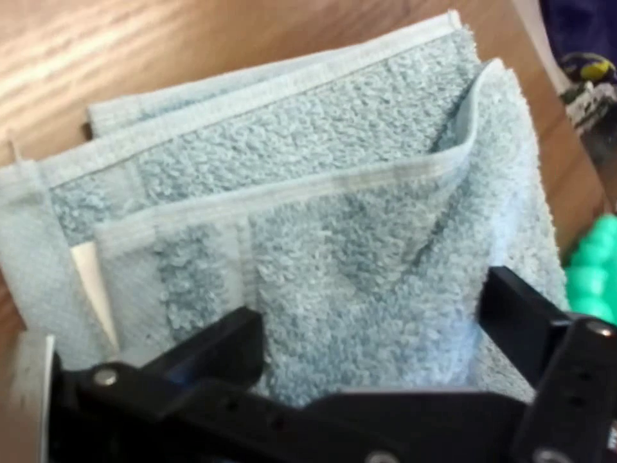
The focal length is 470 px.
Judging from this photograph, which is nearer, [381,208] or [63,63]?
[63,63]

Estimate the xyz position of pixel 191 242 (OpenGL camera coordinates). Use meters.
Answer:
(-0.033, -0.003, -0.130)

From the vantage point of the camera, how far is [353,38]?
0.594 ft

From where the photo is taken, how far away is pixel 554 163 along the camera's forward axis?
22.8 cm

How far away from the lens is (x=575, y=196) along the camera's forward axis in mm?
236

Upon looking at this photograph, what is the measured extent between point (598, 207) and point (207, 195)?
0.670 ft

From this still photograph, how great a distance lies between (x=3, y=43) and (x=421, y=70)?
5.12 inches

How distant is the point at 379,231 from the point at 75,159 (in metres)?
0.090

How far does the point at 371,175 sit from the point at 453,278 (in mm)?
41

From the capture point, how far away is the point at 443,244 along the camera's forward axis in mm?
154

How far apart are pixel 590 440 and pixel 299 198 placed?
0.091 m

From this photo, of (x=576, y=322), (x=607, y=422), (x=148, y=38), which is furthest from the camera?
(x=148, y=38)

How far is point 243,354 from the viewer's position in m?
0.125

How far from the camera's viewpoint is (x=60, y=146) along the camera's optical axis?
0.405ft

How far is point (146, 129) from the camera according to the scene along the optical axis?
0.128 metres

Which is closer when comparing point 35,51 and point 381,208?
point 35,51

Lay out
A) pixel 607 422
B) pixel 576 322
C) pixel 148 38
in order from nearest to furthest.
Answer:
pixel 607 422 → pixel 576 322 → pixel 148 38

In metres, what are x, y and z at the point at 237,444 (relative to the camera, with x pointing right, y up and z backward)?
(-0.011, -0.034, -0.074)

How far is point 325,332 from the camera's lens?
144 millimetres

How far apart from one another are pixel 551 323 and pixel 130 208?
11.3 centimetres

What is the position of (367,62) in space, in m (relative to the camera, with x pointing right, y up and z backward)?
(0.020, 0.057, -0.161)

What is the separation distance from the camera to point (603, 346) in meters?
0.103

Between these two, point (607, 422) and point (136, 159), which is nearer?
point (607, 422)
